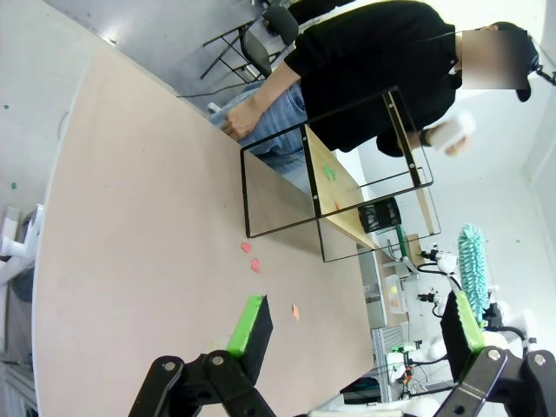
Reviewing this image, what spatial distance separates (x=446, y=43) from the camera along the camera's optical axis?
28.51 inches

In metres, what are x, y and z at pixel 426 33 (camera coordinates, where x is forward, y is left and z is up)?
(0.717, -0.445, 0.518)

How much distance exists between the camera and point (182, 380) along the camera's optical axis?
0.09 metres

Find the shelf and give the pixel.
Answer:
(347, 186)

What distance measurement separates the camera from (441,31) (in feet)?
2.33

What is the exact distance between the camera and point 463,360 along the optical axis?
0.09 metres

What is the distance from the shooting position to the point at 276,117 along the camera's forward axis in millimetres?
951

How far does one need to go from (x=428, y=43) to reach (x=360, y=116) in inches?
12.57

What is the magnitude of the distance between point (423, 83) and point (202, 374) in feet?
3.18

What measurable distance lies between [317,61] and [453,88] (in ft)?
1.49

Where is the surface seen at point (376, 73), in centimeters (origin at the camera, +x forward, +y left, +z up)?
(81.2, -30.5, 40.9)

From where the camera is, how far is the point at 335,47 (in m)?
0.78

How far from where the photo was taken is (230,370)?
92 mm

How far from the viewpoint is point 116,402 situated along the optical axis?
13.31 inches
